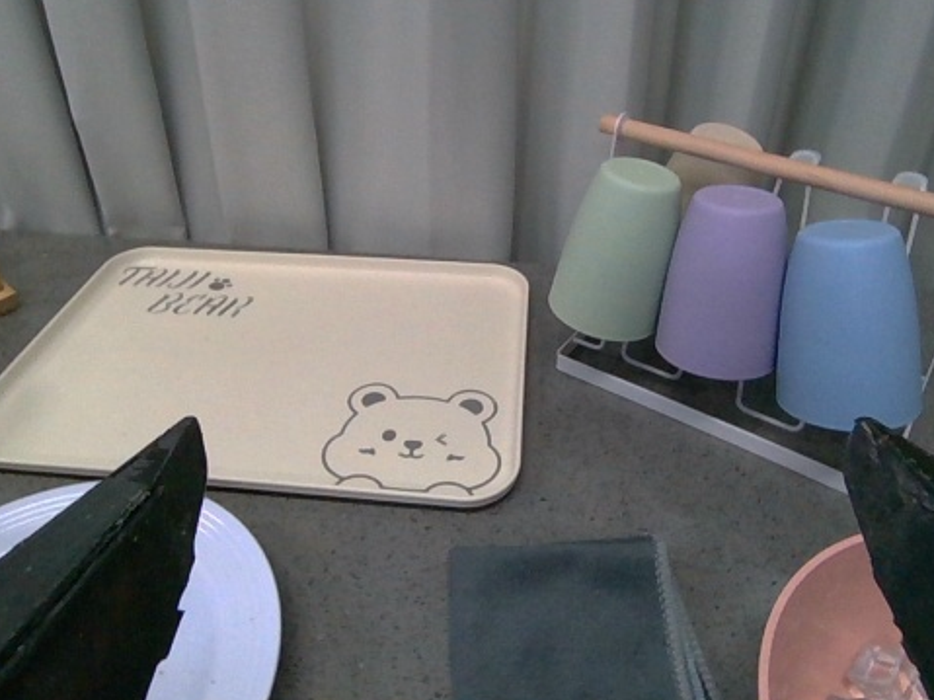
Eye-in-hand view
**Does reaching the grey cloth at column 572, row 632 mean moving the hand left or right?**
right

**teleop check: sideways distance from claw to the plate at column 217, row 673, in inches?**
Looks like 4.5 inches left.

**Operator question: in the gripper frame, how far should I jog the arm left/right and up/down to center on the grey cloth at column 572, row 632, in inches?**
It's 2.1 inches right and 11.0 inches down in the gripper's frame.

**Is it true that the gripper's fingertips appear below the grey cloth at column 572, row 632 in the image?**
No.

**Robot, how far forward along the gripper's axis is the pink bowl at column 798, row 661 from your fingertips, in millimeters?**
118 millimeters forward.

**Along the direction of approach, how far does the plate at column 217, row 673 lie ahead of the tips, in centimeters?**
Roughly 13.7 centimeters ahead of the tips.

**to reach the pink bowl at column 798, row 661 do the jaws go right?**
yes

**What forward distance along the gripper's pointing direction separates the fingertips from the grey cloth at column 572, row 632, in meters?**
It's 0.163 meters.

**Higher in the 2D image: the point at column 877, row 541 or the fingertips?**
In the 2D image, the fingertips appear higher than the point at column 877, row 541.

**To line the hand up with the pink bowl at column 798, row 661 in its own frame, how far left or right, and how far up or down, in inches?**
The sideways and vertical offset from the gripper's axis to the pink bowl at column 798, row 661 is 5.4 inches right and 9.1 inches down.

